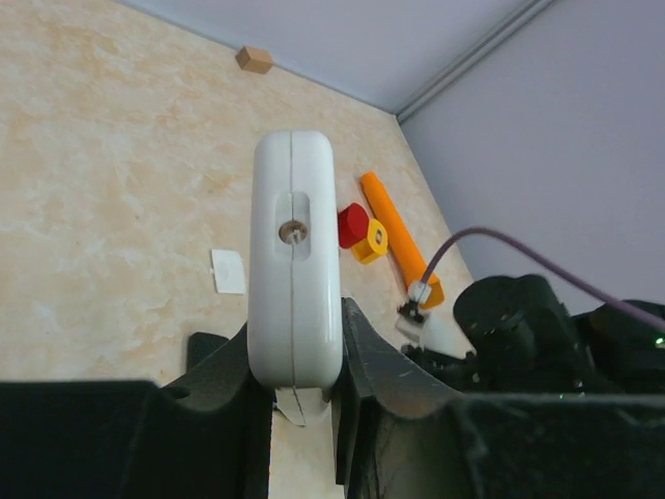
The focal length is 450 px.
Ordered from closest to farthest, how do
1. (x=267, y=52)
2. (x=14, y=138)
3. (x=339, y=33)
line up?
(x=14, y=138)
(x=267, y=52)
(x=339, y=33)

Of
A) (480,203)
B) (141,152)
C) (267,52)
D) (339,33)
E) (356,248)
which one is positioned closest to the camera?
(141,152)

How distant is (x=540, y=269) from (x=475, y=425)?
88.1cm

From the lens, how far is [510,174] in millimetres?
885

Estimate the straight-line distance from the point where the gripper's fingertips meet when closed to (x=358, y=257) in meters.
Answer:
0.48

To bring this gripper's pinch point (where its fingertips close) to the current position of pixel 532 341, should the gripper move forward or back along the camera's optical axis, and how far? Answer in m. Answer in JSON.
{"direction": "forward", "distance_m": 0.182}

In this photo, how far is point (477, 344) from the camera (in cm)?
33.9

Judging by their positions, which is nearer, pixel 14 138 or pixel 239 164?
pixel 14 138

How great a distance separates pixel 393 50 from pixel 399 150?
188 millimetres

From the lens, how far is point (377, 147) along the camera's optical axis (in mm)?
857

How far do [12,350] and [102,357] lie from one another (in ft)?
0.20

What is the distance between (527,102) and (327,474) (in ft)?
2.49

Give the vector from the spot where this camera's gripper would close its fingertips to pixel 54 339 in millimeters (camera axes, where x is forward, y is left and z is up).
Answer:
(165, 194, -46)

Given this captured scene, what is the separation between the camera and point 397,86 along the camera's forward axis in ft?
3.14

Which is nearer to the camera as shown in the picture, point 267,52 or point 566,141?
point 267,52

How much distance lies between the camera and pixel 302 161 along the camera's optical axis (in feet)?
0.29

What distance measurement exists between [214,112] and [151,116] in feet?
0.32

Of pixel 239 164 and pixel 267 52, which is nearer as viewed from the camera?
pixel 239 164

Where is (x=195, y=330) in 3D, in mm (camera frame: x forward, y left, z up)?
(400, 124, -73)

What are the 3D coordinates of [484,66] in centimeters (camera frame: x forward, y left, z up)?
(92.5, -30.8, 37.3)

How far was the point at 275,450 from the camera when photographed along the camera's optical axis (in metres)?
0.40

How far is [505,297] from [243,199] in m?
0.31

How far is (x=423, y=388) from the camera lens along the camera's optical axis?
0.09 m

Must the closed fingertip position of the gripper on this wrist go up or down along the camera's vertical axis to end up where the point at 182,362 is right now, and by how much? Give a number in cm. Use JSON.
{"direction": "down", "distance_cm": 7.7}

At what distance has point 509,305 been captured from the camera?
1.093 ft

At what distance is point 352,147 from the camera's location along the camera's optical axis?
78.3 cm

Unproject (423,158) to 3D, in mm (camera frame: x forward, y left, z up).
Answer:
(1009, -200, 202)
